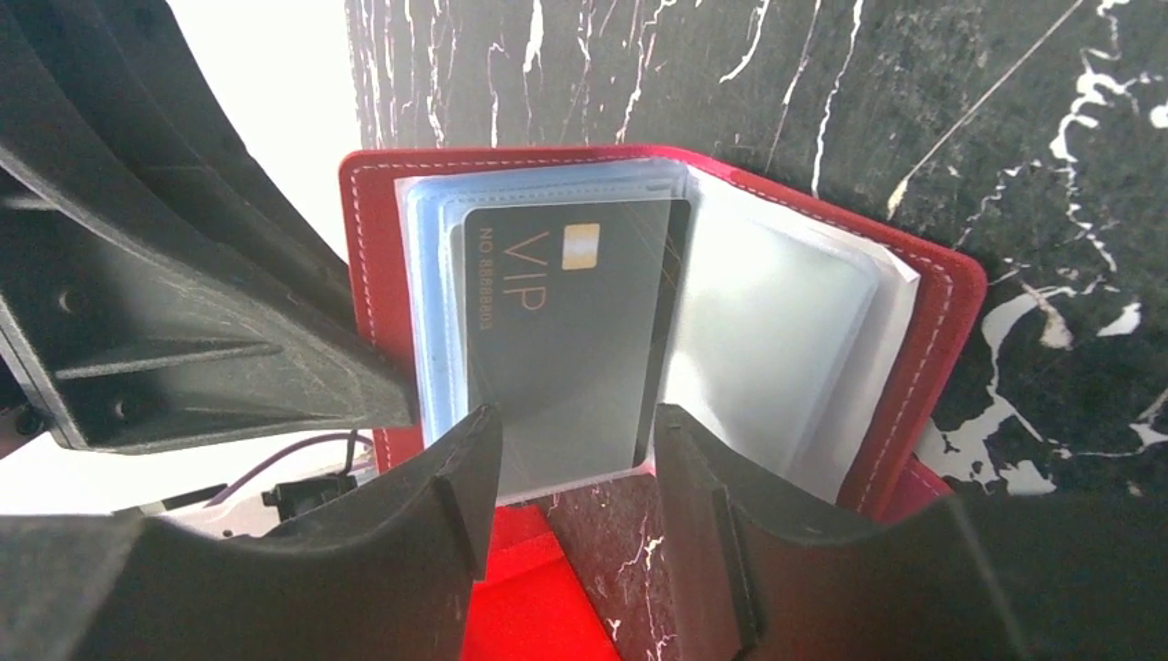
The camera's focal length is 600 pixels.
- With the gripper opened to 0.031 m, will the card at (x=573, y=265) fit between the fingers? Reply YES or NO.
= NO.
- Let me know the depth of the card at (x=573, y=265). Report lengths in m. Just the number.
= 0.138
